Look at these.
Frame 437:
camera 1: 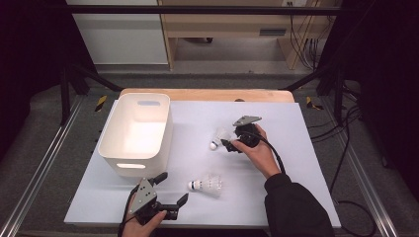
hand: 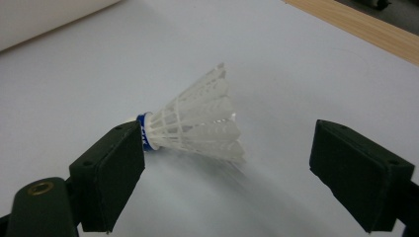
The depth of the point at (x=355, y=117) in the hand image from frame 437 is 173 millimeters.
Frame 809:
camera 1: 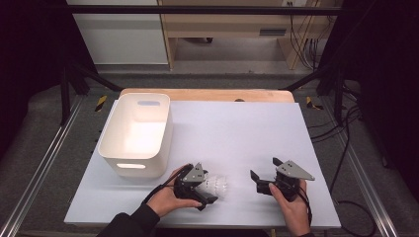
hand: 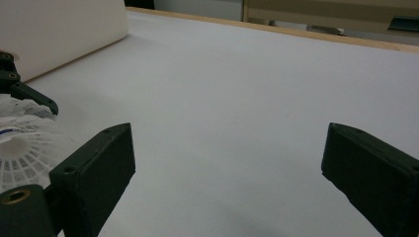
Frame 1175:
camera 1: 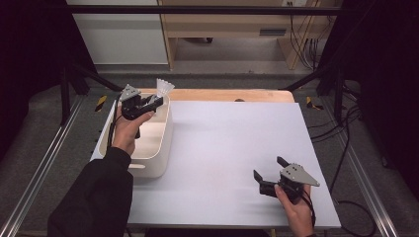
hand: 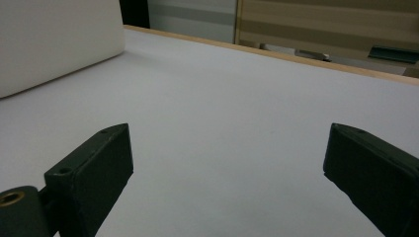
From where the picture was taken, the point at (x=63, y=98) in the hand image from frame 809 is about 262 millimeters away.
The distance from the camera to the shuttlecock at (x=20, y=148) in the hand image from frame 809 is 147 millimeters.
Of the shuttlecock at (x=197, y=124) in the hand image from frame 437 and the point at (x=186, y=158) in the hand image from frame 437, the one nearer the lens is the shuttlecock at (x=197, y=124) in the hand image from frame 437.
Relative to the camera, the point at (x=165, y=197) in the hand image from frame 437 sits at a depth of 137 millimeters.
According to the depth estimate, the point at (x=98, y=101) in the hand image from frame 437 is 176 millimeters from the camera.
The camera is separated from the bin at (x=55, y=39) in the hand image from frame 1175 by 306 millimeters.
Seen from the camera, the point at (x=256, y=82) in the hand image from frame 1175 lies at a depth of 332 millimeters.
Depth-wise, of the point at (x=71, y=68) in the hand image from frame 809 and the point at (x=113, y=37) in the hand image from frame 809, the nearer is the point at (x=71, y=68) in the hand image from frame 809.
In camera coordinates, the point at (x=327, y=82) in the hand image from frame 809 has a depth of 265 millimeters.
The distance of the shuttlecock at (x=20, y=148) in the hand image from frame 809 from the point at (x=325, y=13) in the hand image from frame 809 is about 1455 millimeters.
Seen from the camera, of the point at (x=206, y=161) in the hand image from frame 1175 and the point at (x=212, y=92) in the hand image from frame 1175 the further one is the point at (x=212, y=92) in the hand image from frame 1175.
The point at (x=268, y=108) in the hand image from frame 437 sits 176 millimeters from the camera.
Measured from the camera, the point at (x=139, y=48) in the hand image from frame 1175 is 452 millimeters away.
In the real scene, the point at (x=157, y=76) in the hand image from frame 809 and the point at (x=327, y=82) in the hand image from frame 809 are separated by 220 millimeters, point to point.
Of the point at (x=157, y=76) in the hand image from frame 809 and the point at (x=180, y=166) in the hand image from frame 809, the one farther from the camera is the point at (x=157, y=76) in the hand image from frame 809.
